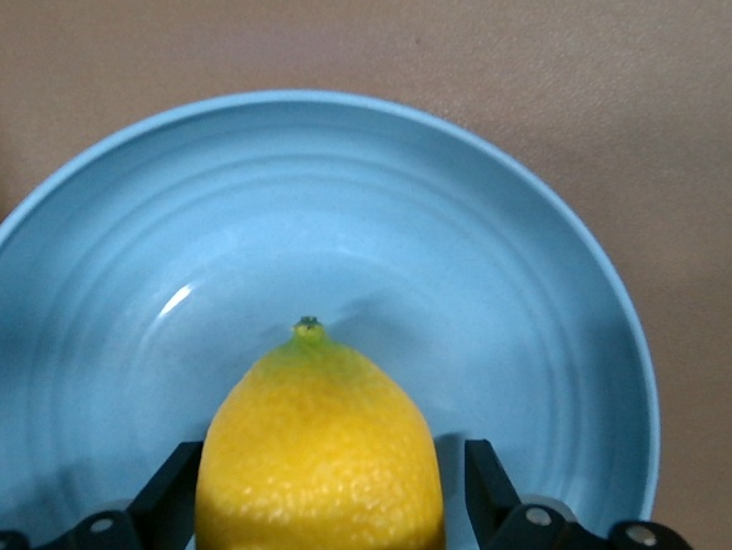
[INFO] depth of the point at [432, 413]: 15.0 cm.
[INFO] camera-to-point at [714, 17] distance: 14.8 cm.
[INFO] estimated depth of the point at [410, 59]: 14.6 cm.
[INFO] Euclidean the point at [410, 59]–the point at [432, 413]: 10.7 cm.
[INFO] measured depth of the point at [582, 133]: 15.1 cm.
